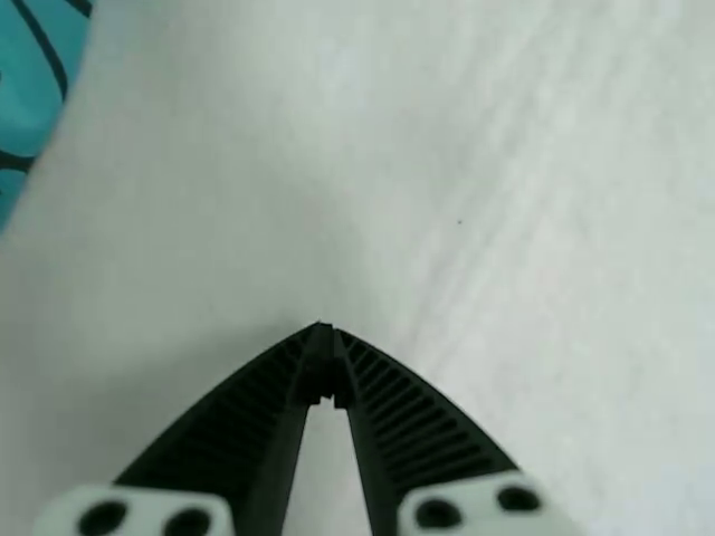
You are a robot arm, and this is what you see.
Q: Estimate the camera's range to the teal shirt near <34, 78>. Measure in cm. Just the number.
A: 12.1
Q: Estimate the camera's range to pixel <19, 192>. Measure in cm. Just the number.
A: 14.3
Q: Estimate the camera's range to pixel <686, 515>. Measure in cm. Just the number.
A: 12.7
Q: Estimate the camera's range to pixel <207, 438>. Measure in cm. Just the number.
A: 8.9
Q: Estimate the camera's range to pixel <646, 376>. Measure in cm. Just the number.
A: 12.6
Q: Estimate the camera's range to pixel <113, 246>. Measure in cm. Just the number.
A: 14.1
